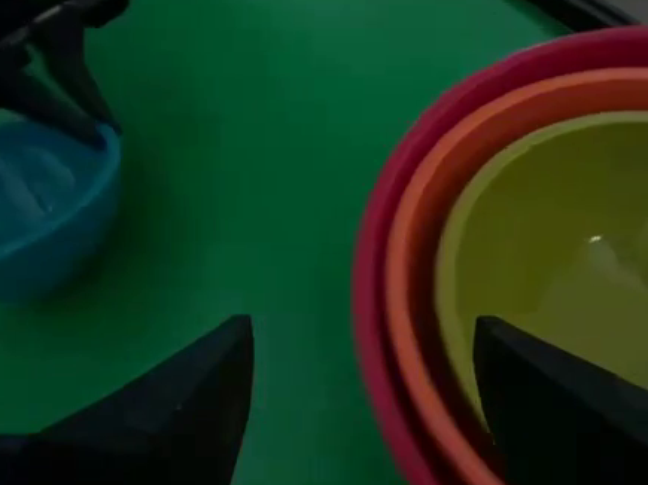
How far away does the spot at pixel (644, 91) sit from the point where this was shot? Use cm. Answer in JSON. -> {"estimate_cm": 22.3}
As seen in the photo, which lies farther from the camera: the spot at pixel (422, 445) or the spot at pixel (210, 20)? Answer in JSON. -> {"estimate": "spot at pixel (210, 20)"}
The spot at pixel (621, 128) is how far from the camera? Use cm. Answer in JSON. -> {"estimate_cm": 22.5}
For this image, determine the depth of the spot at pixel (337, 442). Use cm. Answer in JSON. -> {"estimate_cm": 24.6}
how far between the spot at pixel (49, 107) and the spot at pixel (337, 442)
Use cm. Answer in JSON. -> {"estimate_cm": 25.6}
